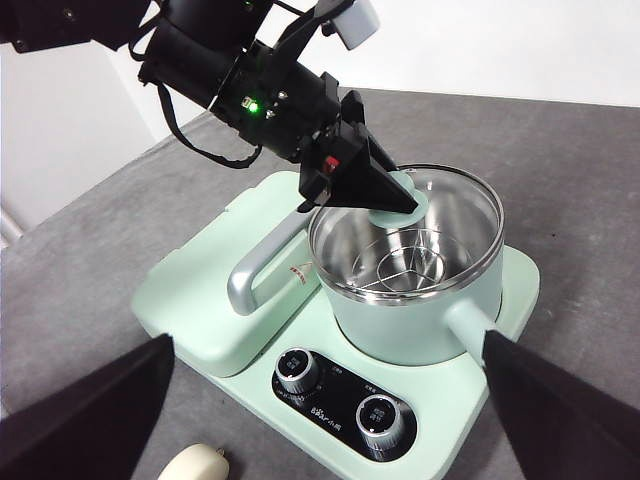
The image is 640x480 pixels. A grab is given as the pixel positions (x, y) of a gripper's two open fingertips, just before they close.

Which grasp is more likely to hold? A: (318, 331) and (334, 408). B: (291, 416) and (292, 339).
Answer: B

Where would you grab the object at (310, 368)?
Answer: [[297, 343], [301, 408]]

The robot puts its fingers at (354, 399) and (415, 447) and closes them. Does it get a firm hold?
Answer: Yes

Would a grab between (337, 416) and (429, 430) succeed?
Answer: Yes

